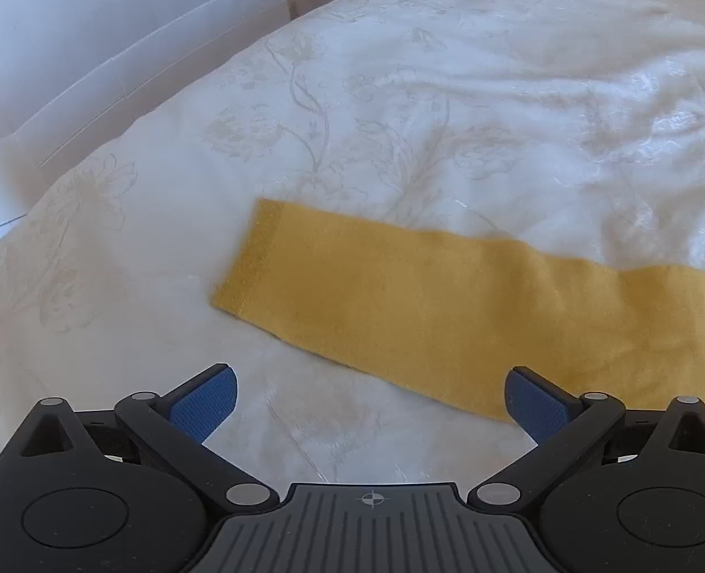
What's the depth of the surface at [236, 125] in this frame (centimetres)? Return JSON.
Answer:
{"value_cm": 27.6}
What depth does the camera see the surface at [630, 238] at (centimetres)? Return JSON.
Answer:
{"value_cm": 25.4}
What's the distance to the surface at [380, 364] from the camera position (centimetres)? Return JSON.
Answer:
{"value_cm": 21.1}
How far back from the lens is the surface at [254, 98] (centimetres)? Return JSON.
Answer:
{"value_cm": 28.8}
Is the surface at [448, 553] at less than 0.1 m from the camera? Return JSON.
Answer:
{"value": true}
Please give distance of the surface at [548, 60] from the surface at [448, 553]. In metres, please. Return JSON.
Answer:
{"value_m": 0.467}
